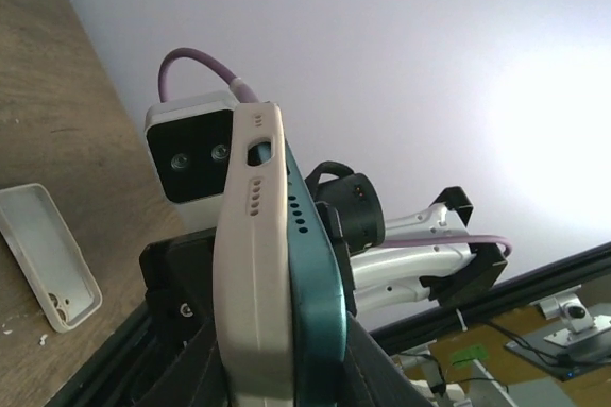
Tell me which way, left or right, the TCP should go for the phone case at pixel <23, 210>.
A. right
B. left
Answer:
B
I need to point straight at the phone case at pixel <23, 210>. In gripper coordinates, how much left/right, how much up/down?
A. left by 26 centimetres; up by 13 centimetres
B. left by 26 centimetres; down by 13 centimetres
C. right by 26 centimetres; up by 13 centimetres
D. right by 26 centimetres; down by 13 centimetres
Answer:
B
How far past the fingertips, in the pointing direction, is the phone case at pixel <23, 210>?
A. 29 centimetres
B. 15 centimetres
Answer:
A
